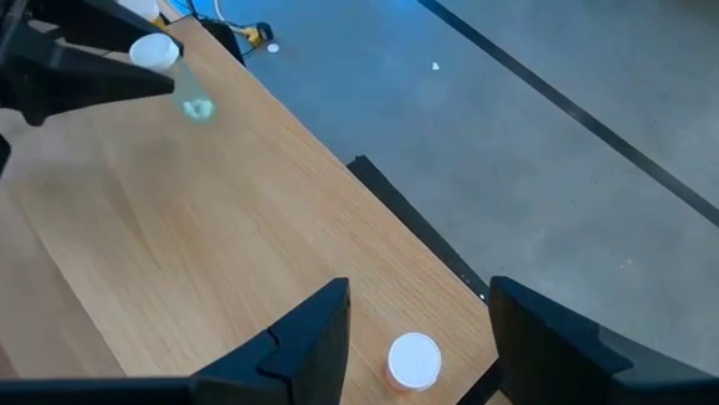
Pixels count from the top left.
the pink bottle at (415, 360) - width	3 centimeters
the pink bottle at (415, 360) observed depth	20 centimeters
